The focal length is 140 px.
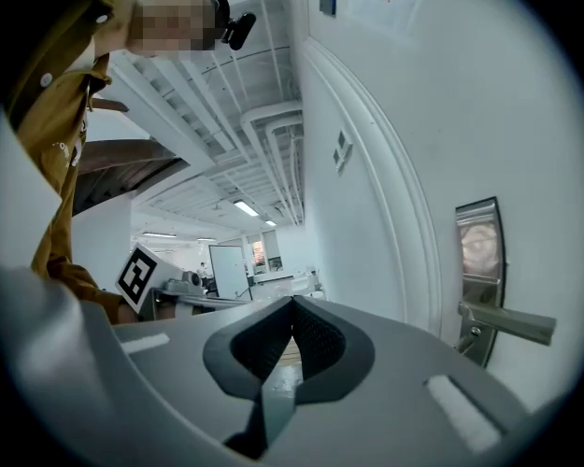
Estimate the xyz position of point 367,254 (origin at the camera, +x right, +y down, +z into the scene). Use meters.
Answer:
(0.294, 0.083, 0.511)

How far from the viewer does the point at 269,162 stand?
63.80 inches

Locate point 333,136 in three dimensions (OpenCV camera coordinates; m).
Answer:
(0.180, -0.427, 0.539)

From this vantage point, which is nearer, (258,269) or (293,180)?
(293,180)

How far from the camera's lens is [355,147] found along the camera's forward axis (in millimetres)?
401

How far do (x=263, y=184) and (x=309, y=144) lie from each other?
5.601 feet

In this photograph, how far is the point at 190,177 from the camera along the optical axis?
1.590m

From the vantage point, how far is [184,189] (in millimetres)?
1971

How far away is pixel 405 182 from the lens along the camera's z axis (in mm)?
233

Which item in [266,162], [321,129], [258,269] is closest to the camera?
[321,129]

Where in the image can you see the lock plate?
(480,266)

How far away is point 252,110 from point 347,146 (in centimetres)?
93.8

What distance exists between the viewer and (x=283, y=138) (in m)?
1.408

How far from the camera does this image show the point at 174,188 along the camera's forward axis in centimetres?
163.9

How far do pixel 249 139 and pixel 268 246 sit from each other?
3.409 meters

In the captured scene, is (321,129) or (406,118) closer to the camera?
(406,118)

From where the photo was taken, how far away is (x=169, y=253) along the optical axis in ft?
12.462

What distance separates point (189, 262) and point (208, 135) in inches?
151.99
